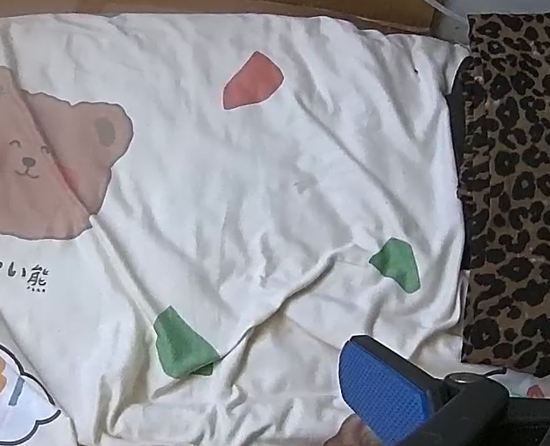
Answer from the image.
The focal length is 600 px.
the spot at pixel [157, 313] depth value	50cm
the spot at pixel [110, 7] distance from viewpoint	68cm
Euclidean the spot at pixel [14, 184]–the spot at pixel [110, 7]	27cm
the spot at pixel [451, 176] camera depth	55cm
the spot at pixel [30, 134] depth	57cm
distance between the spot at pixel [451, 176] and the spot at pixel [30, 134]	42cm
